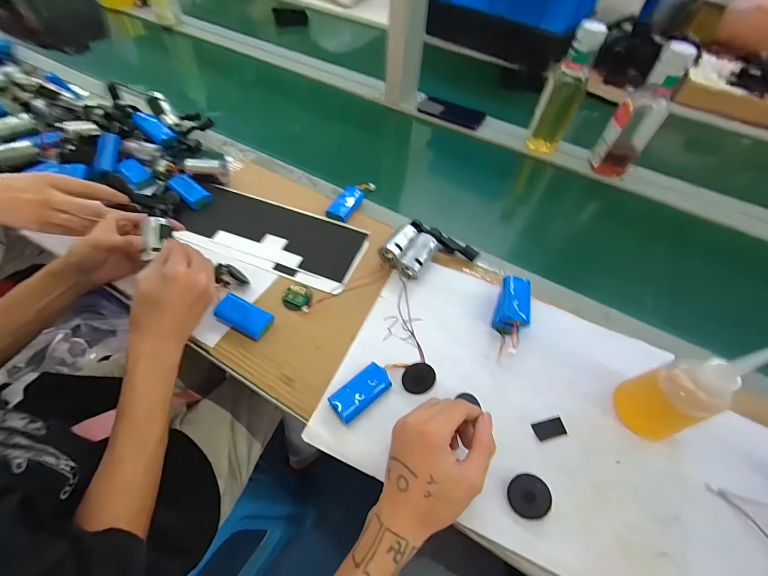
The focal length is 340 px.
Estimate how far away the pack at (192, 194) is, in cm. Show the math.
Opposite edges: (172, 176), (206, 205)
Physical size ≈ 7.1 cm
Size in pixels = √((206 − 172)² + (205 − 176)²) = 45 px
Distance from the camera = focal length × physical size ÷ size in pixels = 340 × 7.1 ÷ 45 = 53.6 cm
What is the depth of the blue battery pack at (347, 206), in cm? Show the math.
Opposite edges: (359, 188), (331, 219)
Physical size ≈ 6.7 cm
Size in pixels = √((359 − 331)² + (219 − 188)²) = 42 px
Distance from the camera = focal length × physical size ÷ size in pixels = 340 × 6.7 ÷ 42 = 54.2 cm
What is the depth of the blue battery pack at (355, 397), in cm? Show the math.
Opposite edges: (336, 413), (387, 370)
Physical size ≈ 7.4 cm
Size in pixels = √((387 − 336)² + (413 − 370)²) = 67 px
Distance from the camera = focal length × physical size ÷ size in pixels = 340 × 7.4 ÷ 67 = 37.6 cm
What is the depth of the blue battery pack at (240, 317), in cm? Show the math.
Opposite edges: (218, 302), (268, 330)
Physical size ≈ 7.1 cm
Size in pixels = √((268 − 218)² + (330 − 302)²) = 57 px
Distance from the camera = focal length × physical size ÷ size in pixels = 340 × 7.1 ÷ 57 = 42.4 cm
